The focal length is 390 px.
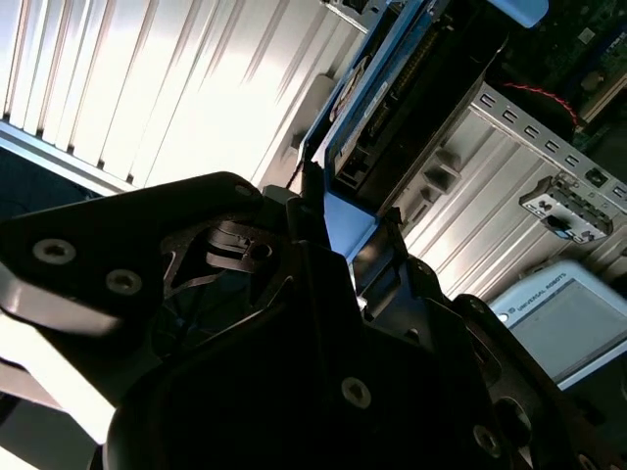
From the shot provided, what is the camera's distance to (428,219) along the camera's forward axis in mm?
522

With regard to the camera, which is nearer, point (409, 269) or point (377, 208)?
point (409, 269)

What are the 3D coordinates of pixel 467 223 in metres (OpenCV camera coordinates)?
(0.211, -0.013, 0.523)

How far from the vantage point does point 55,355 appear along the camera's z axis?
6.3 centimetres

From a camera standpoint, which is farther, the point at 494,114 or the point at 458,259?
the point at 458,259

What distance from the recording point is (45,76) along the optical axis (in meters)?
0.443

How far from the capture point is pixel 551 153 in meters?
0.296

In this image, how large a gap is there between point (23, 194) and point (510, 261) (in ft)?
5.253

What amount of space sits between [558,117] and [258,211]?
28.6cm

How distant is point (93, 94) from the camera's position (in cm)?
45.1

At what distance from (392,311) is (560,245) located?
53.1 cm

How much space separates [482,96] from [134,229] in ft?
0.891

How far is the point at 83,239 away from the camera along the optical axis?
7.3cm

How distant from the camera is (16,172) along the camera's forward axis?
1.365 meters

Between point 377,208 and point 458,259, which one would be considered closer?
point 377,208

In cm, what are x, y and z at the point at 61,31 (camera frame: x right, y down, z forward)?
(-27.3, -22.0, 41.8)

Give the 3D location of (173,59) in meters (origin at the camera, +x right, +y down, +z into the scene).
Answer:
(-0.154, -0.194, 0.429)

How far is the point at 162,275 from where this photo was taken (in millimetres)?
74

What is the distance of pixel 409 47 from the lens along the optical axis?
0.435 feet

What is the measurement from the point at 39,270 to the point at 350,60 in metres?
0.421

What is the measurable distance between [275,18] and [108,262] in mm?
408

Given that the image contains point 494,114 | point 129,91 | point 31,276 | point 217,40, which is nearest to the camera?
point 31,276

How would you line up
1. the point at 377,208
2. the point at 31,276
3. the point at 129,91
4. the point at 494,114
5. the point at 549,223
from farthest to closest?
the point at 129,91 → the point at 549,223 → the point at 494,114 → the point at 377,208 → the point at 31,276
